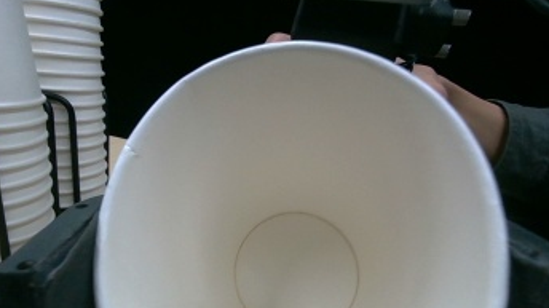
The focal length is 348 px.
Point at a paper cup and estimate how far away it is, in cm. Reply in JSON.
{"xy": [298, 232], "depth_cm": 11.9}
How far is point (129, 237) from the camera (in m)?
0.08
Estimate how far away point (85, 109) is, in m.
0.33
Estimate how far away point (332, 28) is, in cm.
15.2
